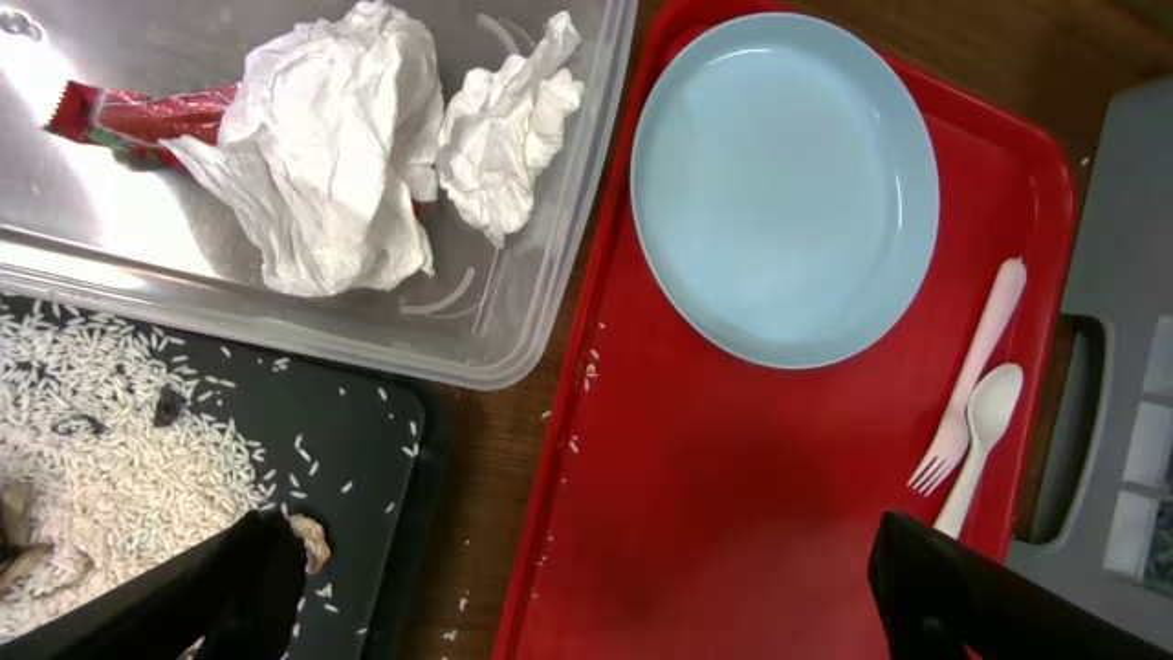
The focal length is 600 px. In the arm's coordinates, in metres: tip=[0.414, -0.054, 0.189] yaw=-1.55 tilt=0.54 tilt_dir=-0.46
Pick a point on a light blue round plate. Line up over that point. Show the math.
Light blue round plate: pixel (789, 202)
Going straight down, the gripper lands at: (474, 407)
Gap right in the picture ≈ 0.169 m
Gap up in the picture ≈ 0.111 m
Picture right, in the arm's axes = (cos(yaw), sin(yaw)) = (cos(-1.55), sin(-1.55)) = (0.021, -1.000)
Picture up, in the arm's axes = (-sin(yaw), cos(yaw)) = (1.000, 0.021)
Move = gap right * picture right + gap up * picture up = 0.169 * (0.021, -1.000) + 0.111 * (1.000, 0.021) = (0.115, -0.167) m
Target = tip + move = (0.414, -0.054) + (0.115, -0.167) = (0.529, -0.221) m
Distance to move = sqrt(0.115^2 + (-0.167)^2) = 0.203 m
Lined up already (within 0.02 m)? 0.203 >= 0.02, so no
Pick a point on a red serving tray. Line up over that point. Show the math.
Red serving tray: pixel (726, 468)
Going straight down, the gripper lands at: (474, 407)
Gap right in the picture ≈ 0.135 m
Gap up in the picture ≈ -0.035 m
Picture right, in the arm's axes = (cos(yaw), sin(yaw)) = (cos(-1.55), sin(-1.55)) = (0.021, -1.000)
Picture up, in the arm's axes = (-sin(yaw), cos(yaw)) = (1.000, 0.021)
Move = gap right * picture right + gap up * picture up = 0.135 * (0.021, -1.000) + (-0.035) * (1.000, 0.021) = (-0.032, -0.136) m
Target = tip + move = (0.414, -0.054) + (-0.032, -0.136) = (0.382, -0.190) m
Distance to move = sqrt((-0.032)^2 + (-0.136)^2) = 0.140 m
Lined up already (within 0.02 m)? 0.140 >= 0.02, so no
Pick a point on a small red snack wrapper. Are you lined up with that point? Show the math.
Small red snack wrapper: pixel (120, 120)
Going straight down, the gripper lands at: (474, 407)
Gap right in the picture ≈ -0.139 m
Gap up in the picture ≈ 0.115 m
Picture right, in the arm's axes = (cos(yaw), sin(yaw)) = (cos(-1.55), sin(-1.55)) = (0.021, -1.000)
Picture up, in the arm's axes = (-sin(yaw), cos(yaw)) = (1.000, 0.021)
Move = gap right * picture right + gap up * picture up = -0.139 * (0.021, -1.000) + 0.115 * (1.000, 0.021) = (0.112, 0.141) m
Target = tip + move = (0.414, -0.054) + (0.112, 0.141) = (0.526, 0.087) m
Distance to move = sqrt(0.112^2 + 0.141^2) = 0.180 m
Lined up (within 0.02 m)? 0.180 >= 0.02, so no
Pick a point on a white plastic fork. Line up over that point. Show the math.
White plastic fork: pixel (950, 440)
Going straight down, the gripper lands at: (474, 407)
Gap right in the picture ≈ 0.278 m
Gap up in the picture ≈ -0.024 m
Picture right, in the arm's axes = (cos(yaw), sin(yaw)) = (cos(-1.55), sin(-1.55)) = (0.021, -1.000)
Picture up, in the arm's axes = (-sin(yaw), cos(yaw)) = (1.000, 0.021)
Move = gap right * picture right + gap up * picture up = 0.278 * (0.021, -1.000) + (-0.024) * (1.000, 0.021) = (-0.018, -0.279) m
Target = tip + move = (0.414, -0.054) + (-0.018, -0.279) = (0.396, -0.333) m
Distance to move = sqrt((-0.018)^2 + (-0.279)^2) = 0.280 m
Lined up already (within 0.02 m)? 0.280 >= 0.02, so no
